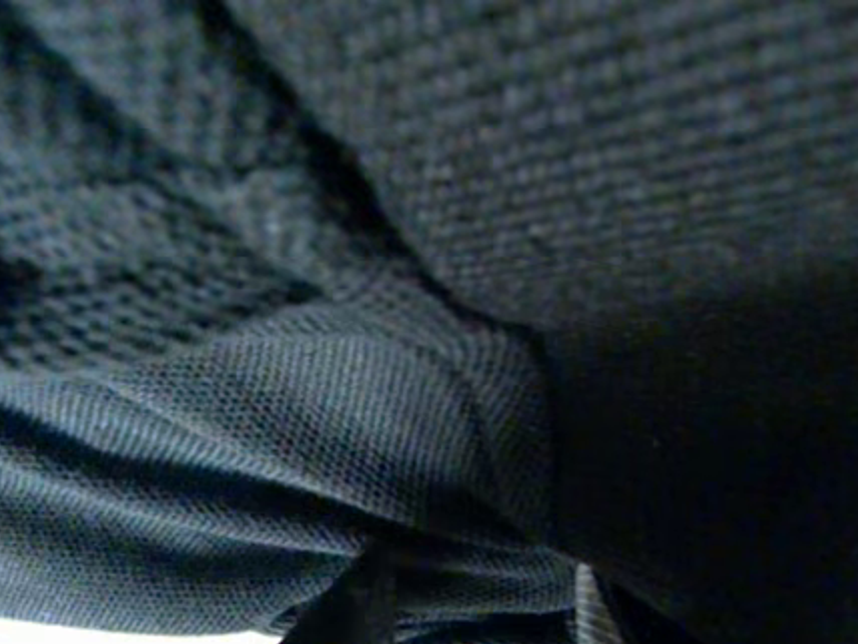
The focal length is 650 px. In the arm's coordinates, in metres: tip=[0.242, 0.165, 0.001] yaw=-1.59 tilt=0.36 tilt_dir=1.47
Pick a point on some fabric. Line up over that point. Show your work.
Fabric: at (518, 289)
Spot straight below the gripper: (492, 585)
Error right in the image ≈ 0.003 m
Error up in the image ≈ 0.047 m
Image right, in the arm's axes = (cos(yaw), sin(yaw)) = (cos(-1.59), sin(-1.59)) = (-0.019, -1.000)
Image up, in the arm's axes = (-sin(yaw), cos(yaw)) = (1.000, -0.019)
Move = error right * image right + error up * image up = 0.003 * (-0.019, -1.000) + 0.047 * (1.000, -0.019) = (0.047, -0.004) m
New position = tip + move = (0.242, 0.165) + (0.047, -0.004) = (0.289, 0.161) m
Length of the move = sqrt(0.047^2 + (-0.004)^2) = 0.047 m
Lined up before moving (within 0.02 m)? 0.047 >= 0.02, so no
